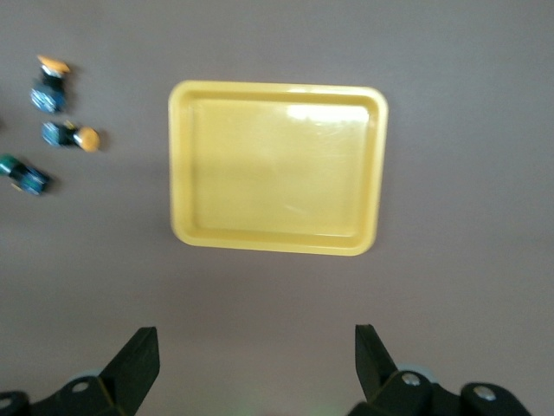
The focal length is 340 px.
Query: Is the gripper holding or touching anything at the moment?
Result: No, nothing
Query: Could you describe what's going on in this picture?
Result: A shiny yellow tray with rounded corners sits empty on a plain grey surface. A few small, blurry objects with dark, blue, green and orange parts lie near the left edge. Two black gripper fingers reach in from the bottom.
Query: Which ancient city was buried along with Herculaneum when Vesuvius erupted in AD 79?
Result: Pompeii
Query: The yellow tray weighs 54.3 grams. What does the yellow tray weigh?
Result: 54.3 grams
Query: How much distance separates the camera from the yellow tray seen at x=277, y=244 (metres)?
Result: 0.556 m
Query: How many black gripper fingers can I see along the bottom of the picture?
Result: Two
